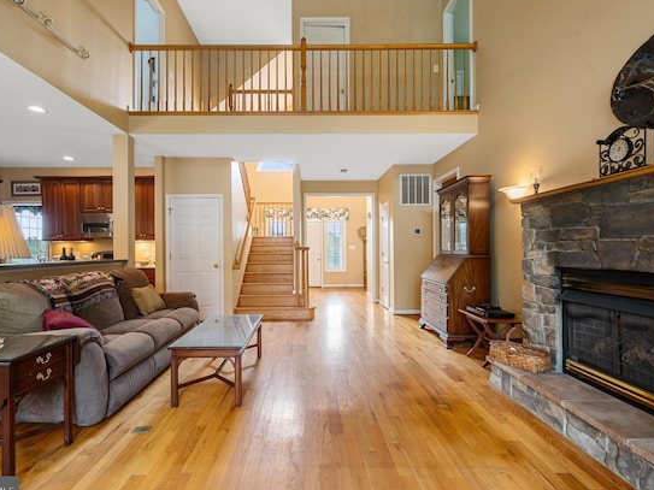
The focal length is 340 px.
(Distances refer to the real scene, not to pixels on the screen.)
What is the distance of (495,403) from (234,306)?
4191 mm

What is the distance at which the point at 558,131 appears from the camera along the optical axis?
2.97 m

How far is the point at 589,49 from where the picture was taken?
8.69 ft

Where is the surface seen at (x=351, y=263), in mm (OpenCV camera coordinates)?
(710, 542, 10237)

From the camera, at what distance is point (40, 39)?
2.86m

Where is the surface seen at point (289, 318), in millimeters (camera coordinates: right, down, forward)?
(-628, 1225, 5683)

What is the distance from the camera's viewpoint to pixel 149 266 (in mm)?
6283

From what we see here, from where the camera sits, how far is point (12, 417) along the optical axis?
1.68m

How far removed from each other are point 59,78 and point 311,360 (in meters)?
3.62

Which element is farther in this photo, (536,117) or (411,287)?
(411,287)

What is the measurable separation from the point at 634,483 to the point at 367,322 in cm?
391

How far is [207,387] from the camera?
301 cm

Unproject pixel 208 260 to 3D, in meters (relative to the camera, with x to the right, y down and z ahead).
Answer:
(-1.96, 0.26, 5.62)

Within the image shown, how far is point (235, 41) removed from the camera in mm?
7648

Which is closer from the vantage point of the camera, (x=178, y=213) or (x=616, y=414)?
(x=616, y=414)

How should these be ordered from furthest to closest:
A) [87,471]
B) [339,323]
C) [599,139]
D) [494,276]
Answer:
[339,323] > [494,276] > [599,139] > [87,471]

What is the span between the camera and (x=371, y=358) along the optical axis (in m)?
3.76

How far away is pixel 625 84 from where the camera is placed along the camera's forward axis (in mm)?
2317

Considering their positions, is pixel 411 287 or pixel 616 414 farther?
pixel 411 287

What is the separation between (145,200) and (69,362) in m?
4.79

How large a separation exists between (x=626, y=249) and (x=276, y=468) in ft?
8.08

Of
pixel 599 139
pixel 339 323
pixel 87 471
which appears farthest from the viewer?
pixel 339 323

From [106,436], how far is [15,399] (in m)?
0.72
